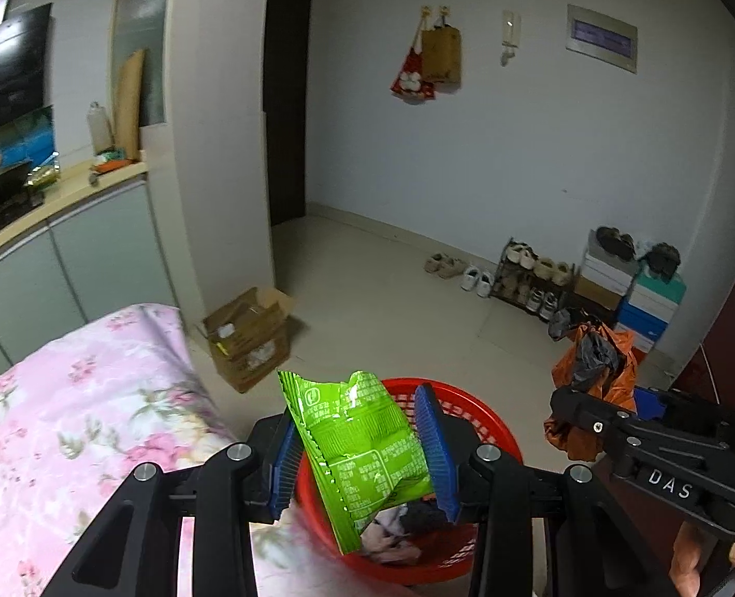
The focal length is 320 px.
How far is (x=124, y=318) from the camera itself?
1.104 feet

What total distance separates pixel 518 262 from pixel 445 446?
161.5 centimetres

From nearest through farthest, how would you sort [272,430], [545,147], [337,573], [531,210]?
[272,430]
[337,573]
[545,147]
[531,210]

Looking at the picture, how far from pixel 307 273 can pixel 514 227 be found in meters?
1.192

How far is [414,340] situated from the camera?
1351mm

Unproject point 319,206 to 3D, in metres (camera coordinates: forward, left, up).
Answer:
(2.374, 0.363, 0.708)

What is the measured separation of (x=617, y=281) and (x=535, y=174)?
0.692 meters

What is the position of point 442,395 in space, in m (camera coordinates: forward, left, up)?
(0.318, -0.079, -0.101)

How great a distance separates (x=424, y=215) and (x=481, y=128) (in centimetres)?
67.7

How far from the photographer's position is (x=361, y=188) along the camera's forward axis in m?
2.107

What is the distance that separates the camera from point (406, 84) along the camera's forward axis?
147.1 centimetres

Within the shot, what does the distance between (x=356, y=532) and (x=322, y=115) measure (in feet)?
7.623

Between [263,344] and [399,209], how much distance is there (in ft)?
4.435

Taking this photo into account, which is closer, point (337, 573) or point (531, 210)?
point (337, 573)

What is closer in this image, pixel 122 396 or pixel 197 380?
pixel 122 396

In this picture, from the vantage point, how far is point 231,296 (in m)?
1.064

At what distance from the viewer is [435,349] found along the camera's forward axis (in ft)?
4.295

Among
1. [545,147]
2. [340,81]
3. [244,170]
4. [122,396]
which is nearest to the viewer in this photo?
[122,396]

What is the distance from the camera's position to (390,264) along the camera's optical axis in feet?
6.092

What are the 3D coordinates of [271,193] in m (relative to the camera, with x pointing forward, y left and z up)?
(2.092, 0.670, 0.741)

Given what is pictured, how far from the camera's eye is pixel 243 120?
79.9 cm

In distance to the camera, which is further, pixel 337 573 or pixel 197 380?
pixel 197 380

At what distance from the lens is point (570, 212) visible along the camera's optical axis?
140.7cm
